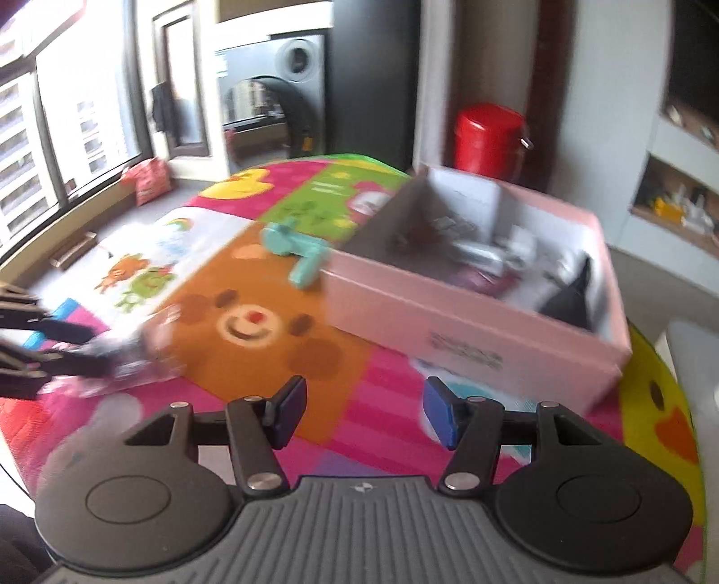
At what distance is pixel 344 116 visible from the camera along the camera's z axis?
3.841 ft

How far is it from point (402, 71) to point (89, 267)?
1.604m

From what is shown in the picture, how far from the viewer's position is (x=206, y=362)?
224 mm

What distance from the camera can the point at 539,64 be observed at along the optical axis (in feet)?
3.693

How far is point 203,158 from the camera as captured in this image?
5.280 ft

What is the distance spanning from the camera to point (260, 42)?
1.029 metres

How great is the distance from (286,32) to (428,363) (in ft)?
4.624

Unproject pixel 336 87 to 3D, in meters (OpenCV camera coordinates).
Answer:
(-0.106, -0.833, 1.096)

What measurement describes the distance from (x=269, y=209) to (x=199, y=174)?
5.512 feet

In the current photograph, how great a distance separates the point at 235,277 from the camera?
0.968 ft

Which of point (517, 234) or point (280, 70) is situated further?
point (280, 70)

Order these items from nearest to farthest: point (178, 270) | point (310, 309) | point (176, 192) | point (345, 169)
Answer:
point (310, 309)
point (178, 270)
point (345, 169)
point (176, 192)

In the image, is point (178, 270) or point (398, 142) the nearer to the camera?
point (178, 270)

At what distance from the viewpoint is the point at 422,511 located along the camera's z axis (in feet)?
0.160

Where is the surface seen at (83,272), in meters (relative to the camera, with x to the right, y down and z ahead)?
(-1.333, -0.150, 1.173)

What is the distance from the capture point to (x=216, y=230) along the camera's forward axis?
1.167ft

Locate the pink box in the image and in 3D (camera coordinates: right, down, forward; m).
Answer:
(472,315), at (0.062, 0.006, 0.185)

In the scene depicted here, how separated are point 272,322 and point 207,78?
5.508 feet
